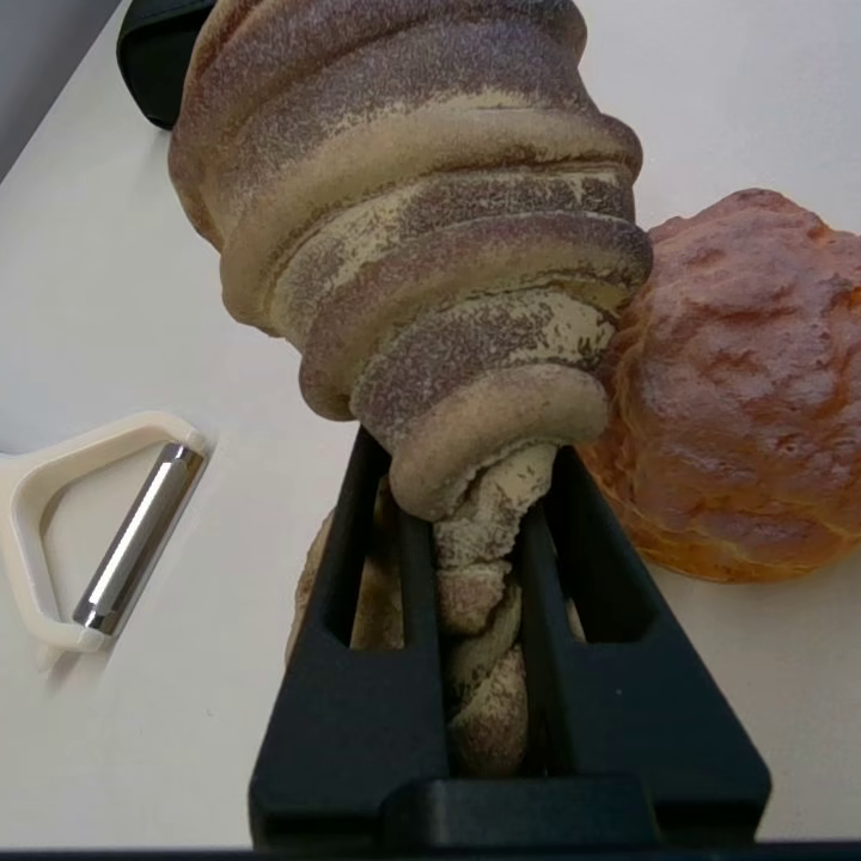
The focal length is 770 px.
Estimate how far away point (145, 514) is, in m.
0.205
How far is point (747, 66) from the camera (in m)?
0.233
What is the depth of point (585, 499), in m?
0.094
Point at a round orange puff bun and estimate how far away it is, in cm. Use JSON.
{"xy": [782, 368], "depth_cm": 11.8}
